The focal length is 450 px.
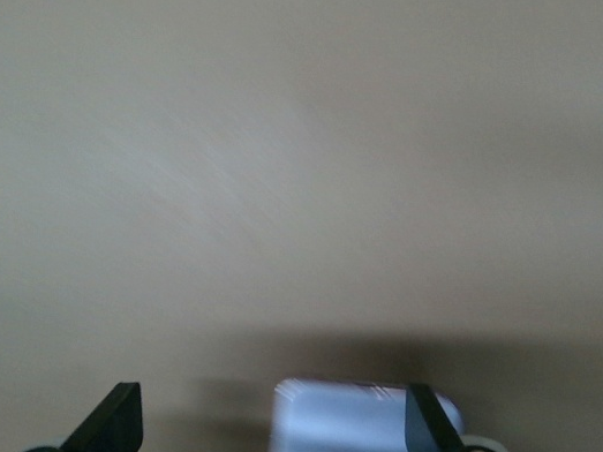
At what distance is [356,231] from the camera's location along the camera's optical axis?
0.206 meters

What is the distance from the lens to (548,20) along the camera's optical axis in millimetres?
210

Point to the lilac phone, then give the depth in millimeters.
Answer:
[345,431], 182 millimeters

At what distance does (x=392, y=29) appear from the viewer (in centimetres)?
21.3

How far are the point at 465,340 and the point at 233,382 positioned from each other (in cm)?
10.6

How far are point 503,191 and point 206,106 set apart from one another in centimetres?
14.4

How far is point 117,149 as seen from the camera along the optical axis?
0.697 ft

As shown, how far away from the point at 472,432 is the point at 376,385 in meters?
0.047

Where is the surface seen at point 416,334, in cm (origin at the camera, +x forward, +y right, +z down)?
(20.1, 5.2, 4.9)

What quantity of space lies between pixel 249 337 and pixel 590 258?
15.9 centimetres

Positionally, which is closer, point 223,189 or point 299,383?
point 299,383

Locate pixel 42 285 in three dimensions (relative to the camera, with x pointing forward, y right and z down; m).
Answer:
(0.208, -0.122, 0.028)

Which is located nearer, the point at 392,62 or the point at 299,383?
the point at 299,383

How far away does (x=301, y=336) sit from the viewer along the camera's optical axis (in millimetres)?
202

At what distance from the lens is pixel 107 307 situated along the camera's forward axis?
0.207 metres

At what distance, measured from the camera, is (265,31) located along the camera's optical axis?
21.5 centimetres

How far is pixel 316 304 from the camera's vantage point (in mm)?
203

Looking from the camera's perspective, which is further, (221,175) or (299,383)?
(221,175)
